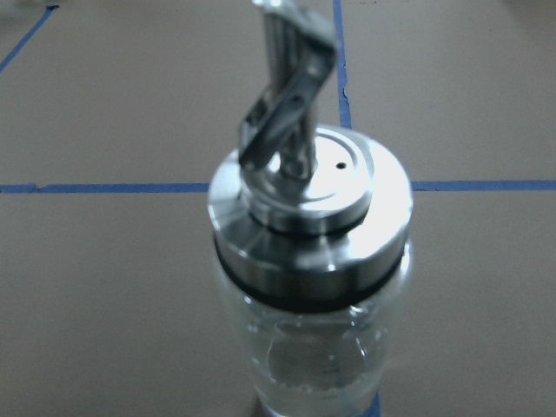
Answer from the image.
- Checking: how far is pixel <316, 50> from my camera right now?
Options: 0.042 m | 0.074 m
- 0.074 m
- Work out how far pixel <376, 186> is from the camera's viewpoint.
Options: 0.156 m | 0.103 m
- 0.103 m
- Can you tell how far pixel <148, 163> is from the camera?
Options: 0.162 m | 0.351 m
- 0.351 m
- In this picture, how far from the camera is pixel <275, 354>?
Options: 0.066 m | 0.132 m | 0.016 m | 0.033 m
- 0.132 m
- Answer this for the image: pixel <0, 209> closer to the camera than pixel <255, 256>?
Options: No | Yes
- No
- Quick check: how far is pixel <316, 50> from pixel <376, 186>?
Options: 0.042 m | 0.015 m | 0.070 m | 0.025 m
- 0.042 m
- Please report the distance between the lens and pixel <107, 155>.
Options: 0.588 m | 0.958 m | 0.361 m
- 0.361 m
